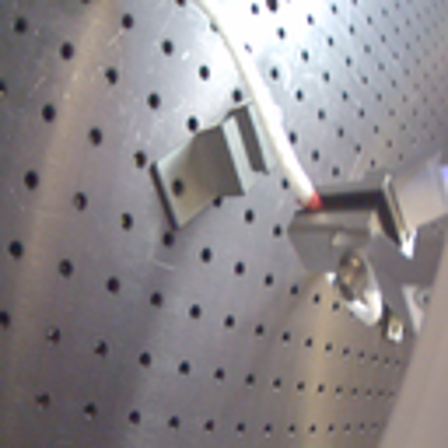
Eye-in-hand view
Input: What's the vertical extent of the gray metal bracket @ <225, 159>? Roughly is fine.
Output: approximately 3 cm
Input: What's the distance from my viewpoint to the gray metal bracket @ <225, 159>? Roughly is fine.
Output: approximately 18 cm
